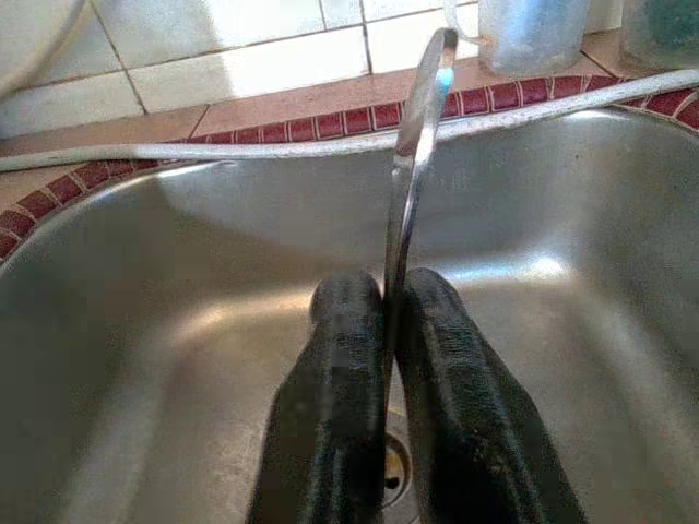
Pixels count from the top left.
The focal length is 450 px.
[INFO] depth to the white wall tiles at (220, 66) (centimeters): 33
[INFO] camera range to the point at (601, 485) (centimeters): 24
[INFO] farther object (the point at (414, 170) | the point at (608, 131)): point at (608, 131)
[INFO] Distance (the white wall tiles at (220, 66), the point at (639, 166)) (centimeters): 29
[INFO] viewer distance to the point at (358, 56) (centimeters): 33
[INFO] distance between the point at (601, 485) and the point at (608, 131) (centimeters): 20
